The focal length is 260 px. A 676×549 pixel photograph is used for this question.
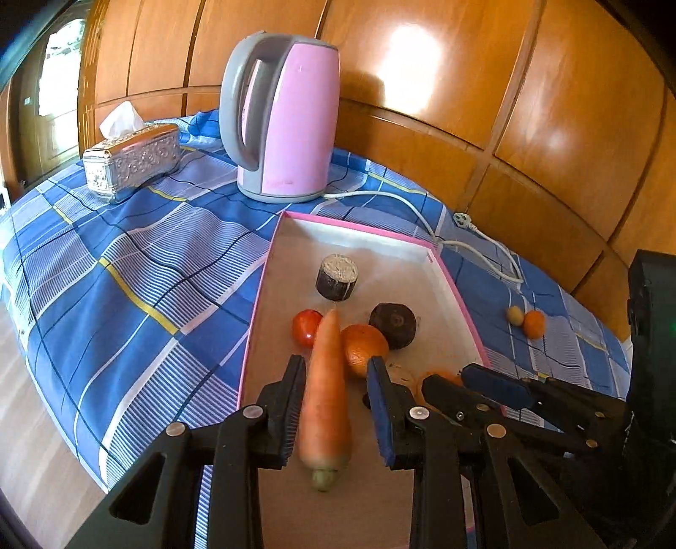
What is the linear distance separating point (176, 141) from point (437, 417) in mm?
537

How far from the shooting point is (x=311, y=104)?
261 mm

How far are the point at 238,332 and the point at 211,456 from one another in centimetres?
13.2

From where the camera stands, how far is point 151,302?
0.179m

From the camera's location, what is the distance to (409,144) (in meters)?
0.426

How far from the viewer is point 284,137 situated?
279 mm

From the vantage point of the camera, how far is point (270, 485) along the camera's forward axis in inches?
4.58

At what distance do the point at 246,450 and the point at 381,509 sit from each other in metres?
0.119

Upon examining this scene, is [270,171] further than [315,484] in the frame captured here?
Yes

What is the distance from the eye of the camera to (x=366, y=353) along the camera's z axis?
16.5cm

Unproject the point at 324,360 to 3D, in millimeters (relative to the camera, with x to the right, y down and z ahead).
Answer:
(-7, 40, 153)

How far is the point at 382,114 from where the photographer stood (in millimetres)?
407

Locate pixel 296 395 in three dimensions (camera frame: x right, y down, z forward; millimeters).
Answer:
(-15, 39, 94)

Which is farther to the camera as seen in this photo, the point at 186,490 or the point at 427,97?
the point at 427,97

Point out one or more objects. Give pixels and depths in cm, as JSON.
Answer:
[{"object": "pink kettle", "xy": [292, 122], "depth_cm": 26.8}, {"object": "carrot", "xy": [325, 401], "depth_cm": 13.3}, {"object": "red tomato", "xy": [306, 327], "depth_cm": 17.9}, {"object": "pink-rimmed white tray", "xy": [456, 295], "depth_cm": 24.5}, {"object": "silver tissue box", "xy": [131, 162], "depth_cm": 27.6}]

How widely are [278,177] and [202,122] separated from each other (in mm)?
432

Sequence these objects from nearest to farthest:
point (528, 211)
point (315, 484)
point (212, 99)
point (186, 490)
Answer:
point (186, 490) → point (315, 484) → point (528, 211) → point (212, 99)

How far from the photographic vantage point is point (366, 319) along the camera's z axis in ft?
0.747
